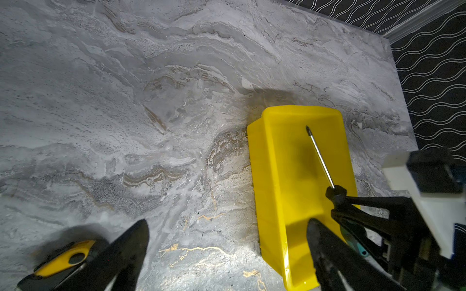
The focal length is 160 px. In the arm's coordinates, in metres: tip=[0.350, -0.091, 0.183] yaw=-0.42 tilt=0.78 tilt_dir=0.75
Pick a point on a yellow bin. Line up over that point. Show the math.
Yellow bin: pixel (290, 181)
Spot straight below the gripper: (188, 199)
Error right in the image ≈ 0.200 m
Error up in the image ≈ 0.024 m
Image right, in the arm's axes = (cos(yaw), sin(yaw)) = (cos(-0.42), sin(-0.42)) = (0.913, -0.408)
Image up, in the arm's axes = (-sin(yaw), cos(yaw)) = (0.408, 0.913)
Move = error right * image right + error up * image up = 0.200 * (0.913, -0.408) + 0.024 * (0.408, 0.913) = (0.192, -0.060) m
New position = tip + move = (0.350, -0.091) + (0.192, -0.060) = (0.542, -0.151) m
Length of the move = sqrt(0.192^2 + (-0.060)^2) = 0.201 m
Already lined up (within 0.02 m)? 0.201 >= 0.02, so no
